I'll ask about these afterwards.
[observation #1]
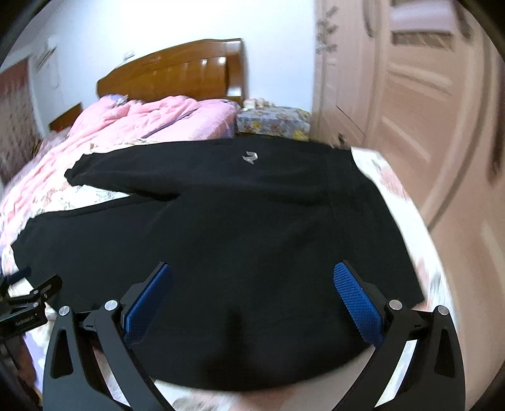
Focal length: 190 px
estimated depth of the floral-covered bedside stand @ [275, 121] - 1321 millimetres
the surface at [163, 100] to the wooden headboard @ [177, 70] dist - 363 millimetres
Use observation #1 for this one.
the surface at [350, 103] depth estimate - 630 millimetres
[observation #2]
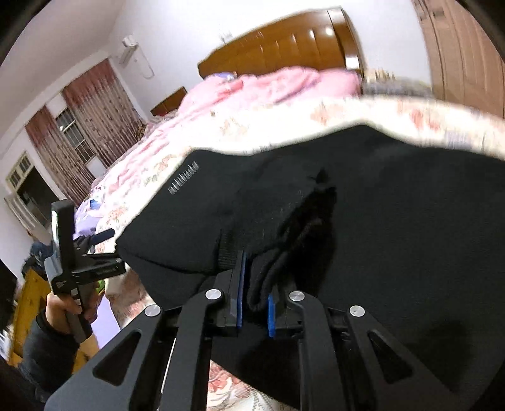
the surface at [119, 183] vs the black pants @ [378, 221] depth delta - 675 millimetres
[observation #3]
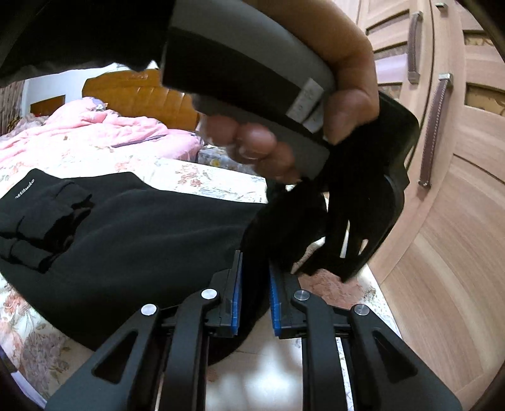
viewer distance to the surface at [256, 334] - 173 millimetres
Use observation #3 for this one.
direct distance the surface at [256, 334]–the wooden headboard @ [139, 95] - 2036 millimetres
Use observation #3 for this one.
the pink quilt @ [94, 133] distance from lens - 808 millimetres
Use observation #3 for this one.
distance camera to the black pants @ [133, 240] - 208 millimetres
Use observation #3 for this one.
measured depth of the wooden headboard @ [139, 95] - 1385 millimetres
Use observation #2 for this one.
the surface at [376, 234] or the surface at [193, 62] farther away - the surface at [193, 62]
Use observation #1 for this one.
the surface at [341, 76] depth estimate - 672 millimetres
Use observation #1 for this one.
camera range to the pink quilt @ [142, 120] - 976 millimetres
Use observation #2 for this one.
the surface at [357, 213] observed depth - 144 millimetres
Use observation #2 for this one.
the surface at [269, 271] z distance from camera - 97 millimetres
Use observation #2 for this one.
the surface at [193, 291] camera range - 142 millimetres
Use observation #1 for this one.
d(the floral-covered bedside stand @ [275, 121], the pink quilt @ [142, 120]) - 921 millimetres
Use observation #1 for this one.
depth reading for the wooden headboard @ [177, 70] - 1292 millimetres
